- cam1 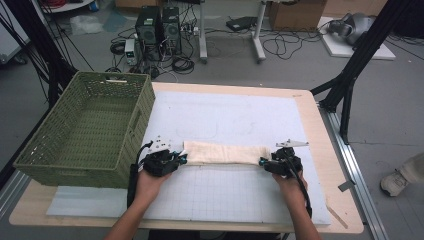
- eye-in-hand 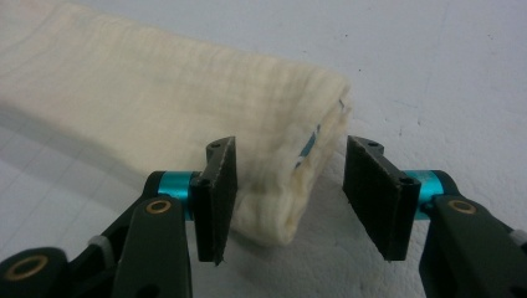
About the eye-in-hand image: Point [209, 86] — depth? about 10.1 cm
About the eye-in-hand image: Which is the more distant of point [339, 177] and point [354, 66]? point [354, 66]
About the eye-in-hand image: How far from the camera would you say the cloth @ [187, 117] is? about 9.8 cm
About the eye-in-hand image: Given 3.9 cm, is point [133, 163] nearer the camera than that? no
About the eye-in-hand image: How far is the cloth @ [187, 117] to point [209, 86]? about 1.4 cm
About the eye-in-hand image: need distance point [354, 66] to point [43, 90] about 13.6 cm
